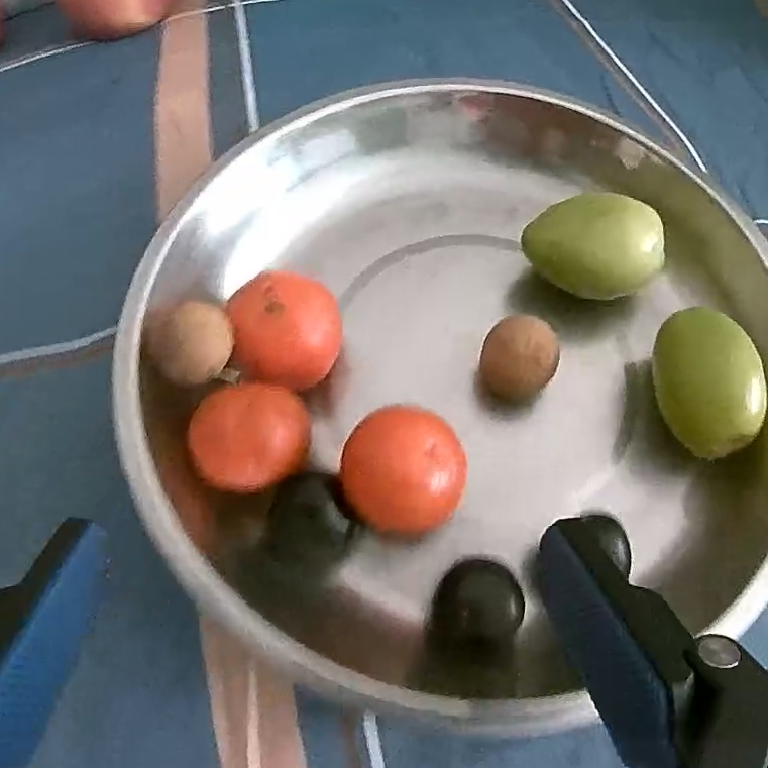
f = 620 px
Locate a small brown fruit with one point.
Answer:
(188, 339)
